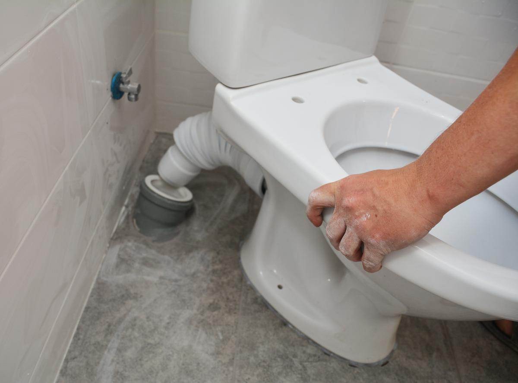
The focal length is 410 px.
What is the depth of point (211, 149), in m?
0.829
